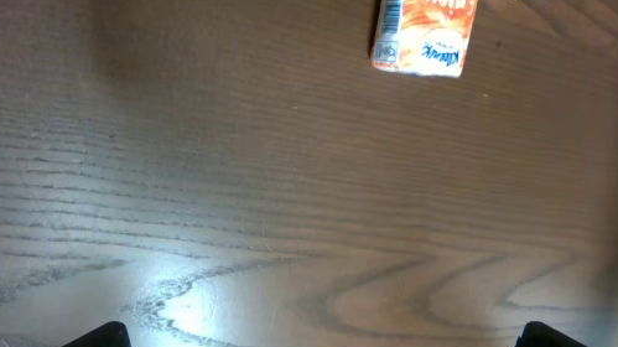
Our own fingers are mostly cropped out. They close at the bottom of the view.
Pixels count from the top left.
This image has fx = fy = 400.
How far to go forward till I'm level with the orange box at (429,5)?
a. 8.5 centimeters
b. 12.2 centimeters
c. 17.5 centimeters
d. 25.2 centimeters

c

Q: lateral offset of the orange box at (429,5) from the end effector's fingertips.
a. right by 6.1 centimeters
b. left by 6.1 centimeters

a

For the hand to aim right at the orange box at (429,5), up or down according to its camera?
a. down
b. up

b

